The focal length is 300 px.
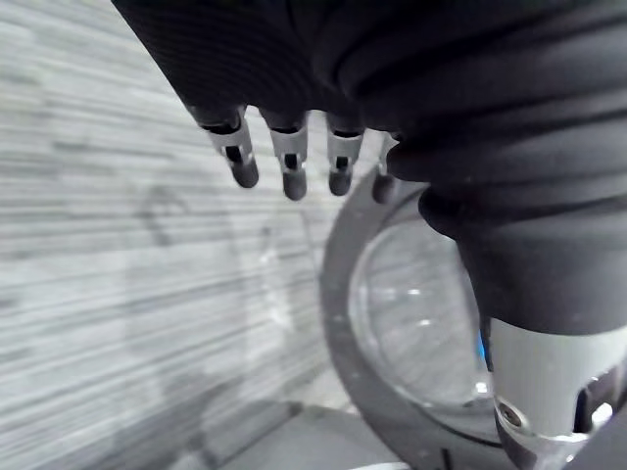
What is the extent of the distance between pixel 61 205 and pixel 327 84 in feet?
1.814

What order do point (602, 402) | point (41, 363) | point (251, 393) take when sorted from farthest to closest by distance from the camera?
point (251, 393) → point (41, 363) → point (602, 402)

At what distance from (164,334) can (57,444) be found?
18.8 cm

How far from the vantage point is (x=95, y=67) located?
0.536m

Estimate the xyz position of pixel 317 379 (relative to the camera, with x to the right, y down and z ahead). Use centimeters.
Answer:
(-1.0, 34.7, 76.9)

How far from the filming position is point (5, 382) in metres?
0.371

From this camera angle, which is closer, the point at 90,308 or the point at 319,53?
the point at 319,53

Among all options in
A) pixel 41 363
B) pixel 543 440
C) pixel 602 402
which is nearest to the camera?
pixel 602 402

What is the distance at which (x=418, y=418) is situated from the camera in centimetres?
33.9

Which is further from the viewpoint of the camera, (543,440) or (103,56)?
(103,56)

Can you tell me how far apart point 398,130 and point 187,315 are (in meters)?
0.586

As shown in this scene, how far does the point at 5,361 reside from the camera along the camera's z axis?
376 mm

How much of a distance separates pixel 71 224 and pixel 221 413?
421 millimetres

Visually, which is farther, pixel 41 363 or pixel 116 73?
pixel 116 73

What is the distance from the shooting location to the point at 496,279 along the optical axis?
0.215 feet

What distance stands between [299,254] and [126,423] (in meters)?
0.504

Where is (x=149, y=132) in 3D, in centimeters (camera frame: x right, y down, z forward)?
(-34.0, -22.3, 58.4)

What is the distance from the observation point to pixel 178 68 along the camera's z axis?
0.286 feet

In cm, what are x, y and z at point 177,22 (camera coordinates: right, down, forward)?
(-3.5, -5.4, 7.1)

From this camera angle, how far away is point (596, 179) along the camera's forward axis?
46 mm

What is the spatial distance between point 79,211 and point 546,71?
60.0 cm

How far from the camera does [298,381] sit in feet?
2.363

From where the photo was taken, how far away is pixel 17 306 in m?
0.395
